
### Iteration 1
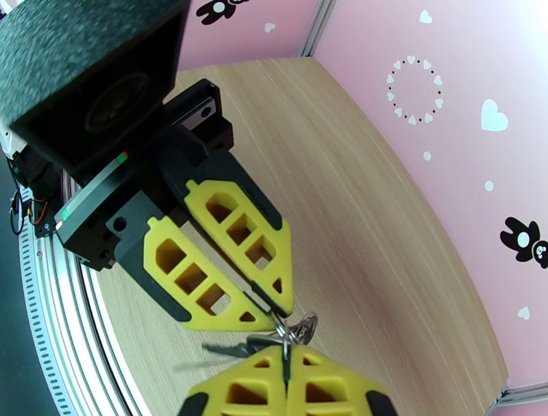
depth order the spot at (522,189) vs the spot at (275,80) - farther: The spot at (275,80)
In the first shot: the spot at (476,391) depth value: 43.2 cm

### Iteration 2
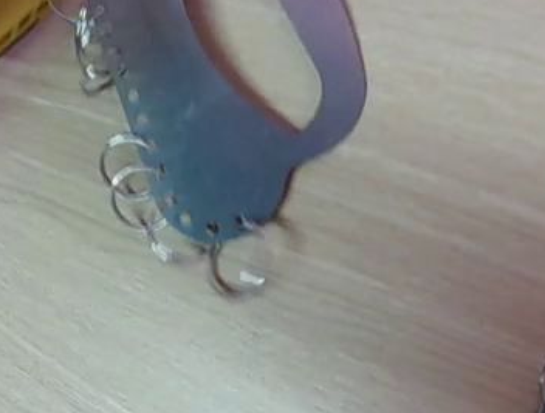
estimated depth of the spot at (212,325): 19.8 cm
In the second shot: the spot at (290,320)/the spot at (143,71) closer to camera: The spot at (290,320)
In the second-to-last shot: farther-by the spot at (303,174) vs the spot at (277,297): 45.8 cm
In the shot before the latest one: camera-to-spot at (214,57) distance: 70.9 cm
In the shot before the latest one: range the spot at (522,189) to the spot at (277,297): 57.2 cm
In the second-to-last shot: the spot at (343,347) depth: 42.6 cm
